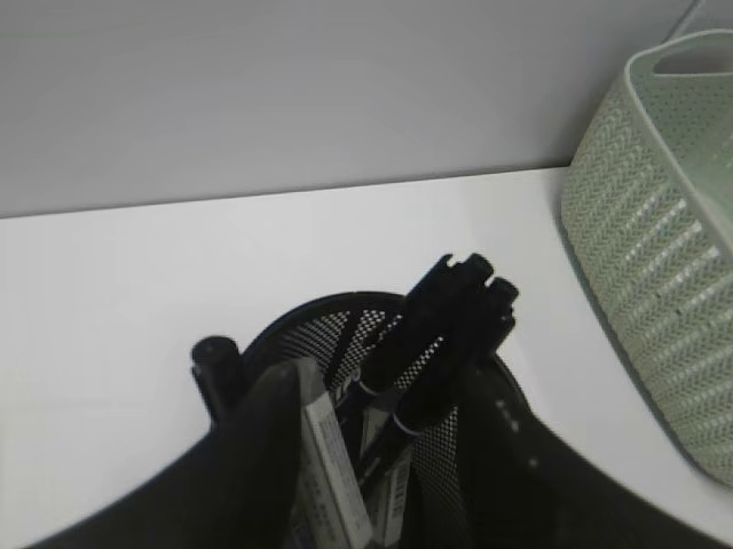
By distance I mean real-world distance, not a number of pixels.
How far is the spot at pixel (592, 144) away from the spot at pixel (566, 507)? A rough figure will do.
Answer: 23 centimetres
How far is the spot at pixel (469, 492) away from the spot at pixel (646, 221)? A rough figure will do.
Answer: 17 centimetres
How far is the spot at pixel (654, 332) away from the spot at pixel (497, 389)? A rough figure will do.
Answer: 18 centimetres
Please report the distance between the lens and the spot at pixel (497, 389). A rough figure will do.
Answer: 10 centimetres
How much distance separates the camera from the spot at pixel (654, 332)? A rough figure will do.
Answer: 25 centimetres
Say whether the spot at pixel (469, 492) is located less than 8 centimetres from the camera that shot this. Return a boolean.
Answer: false
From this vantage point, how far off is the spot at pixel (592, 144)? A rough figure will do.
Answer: 27 centimetres
